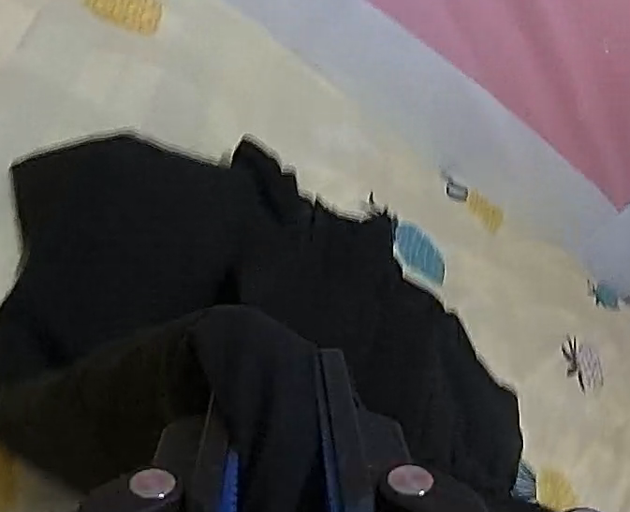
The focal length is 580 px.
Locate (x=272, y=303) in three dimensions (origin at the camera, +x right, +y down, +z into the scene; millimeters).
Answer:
(-31, 36, 433)

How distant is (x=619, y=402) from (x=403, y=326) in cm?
74.3

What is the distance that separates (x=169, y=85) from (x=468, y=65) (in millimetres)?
500

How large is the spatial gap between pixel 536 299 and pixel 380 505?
0.99 m

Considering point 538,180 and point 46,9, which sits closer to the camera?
point 46,9

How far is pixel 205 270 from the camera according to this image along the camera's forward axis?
0.43 m

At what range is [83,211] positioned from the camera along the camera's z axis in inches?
14.52

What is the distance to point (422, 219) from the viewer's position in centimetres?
85.3

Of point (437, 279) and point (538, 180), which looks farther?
point (538, 180)

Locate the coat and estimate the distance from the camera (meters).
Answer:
[274, 287], 0.452 meters

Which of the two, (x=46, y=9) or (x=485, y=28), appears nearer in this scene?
(x=46, y=9)

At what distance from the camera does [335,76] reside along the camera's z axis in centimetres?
86.4

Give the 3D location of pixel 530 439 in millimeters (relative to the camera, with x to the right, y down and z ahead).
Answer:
(288, 246, 708)

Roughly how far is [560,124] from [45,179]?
2.939ft

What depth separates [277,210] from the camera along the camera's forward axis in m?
0.54

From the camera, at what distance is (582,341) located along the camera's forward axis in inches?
40.70

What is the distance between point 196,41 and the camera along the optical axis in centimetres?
68.5

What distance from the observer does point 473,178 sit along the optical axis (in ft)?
3.41
